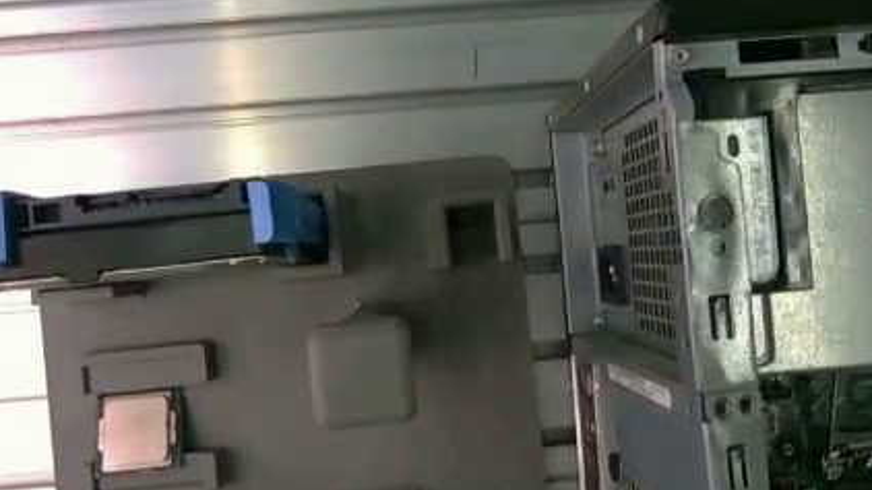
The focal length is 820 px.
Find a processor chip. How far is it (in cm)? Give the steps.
Pixel: (141, 433)
Opposite edges: (98, 435), (176, 428)
Apparent size = sqrt((176 - 98)^2 + (435 - 428)^2) = 78 px
Physical size: about 3.4 cm
Depth = focal length * physical size / apparent size = 820 * 3.4 / 78 = 35.7 cm
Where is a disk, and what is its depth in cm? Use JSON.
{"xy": [108, 238], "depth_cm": 22.2}
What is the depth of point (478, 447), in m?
0.370
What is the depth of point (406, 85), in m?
0.384
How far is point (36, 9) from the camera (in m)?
0.382
